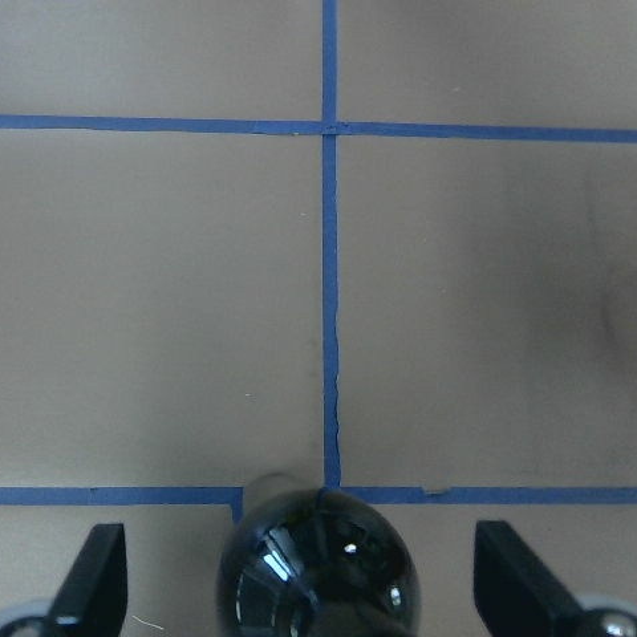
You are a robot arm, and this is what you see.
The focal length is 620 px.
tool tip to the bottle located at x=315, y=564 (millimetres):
42
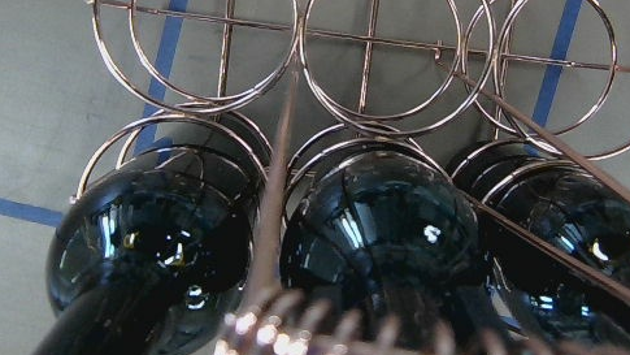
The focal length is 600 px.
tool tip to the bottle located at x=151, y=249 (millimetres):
88
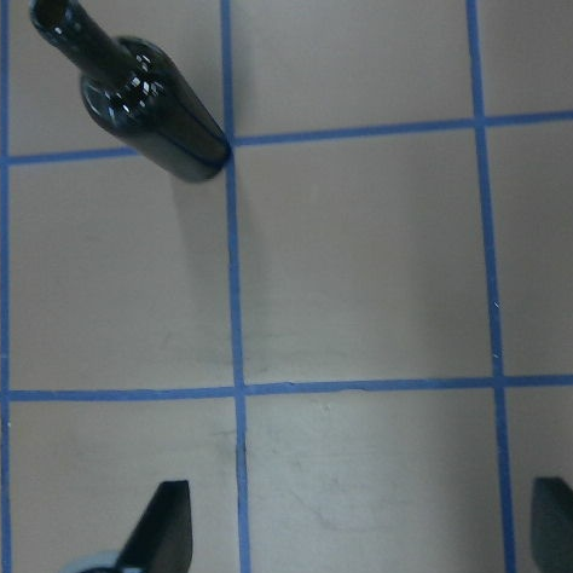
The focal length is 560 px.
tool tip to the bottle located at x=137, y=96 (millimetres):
310
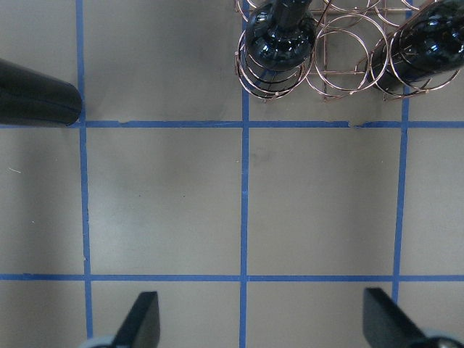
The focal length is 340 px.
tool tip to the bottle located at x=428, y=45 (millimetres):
315
